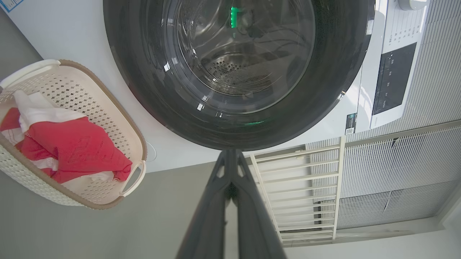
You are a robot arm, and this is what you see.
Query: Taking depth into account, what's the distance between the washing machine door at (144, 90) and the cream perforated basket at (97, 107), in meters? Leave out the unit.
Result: 0.167
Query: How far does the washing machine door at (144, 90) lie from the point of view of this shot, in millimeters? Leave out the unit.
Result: 396
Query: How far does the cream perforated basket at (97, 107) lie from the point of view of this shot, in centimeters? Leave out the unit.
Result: 45.2
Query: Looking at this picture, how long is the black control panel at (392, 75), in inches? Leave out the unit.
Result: 6.0
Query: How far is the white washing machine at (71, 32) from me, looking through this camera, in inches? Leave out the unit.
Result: 14.4
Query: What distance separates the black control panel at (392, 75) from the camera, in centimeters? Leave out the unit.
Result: 39.2
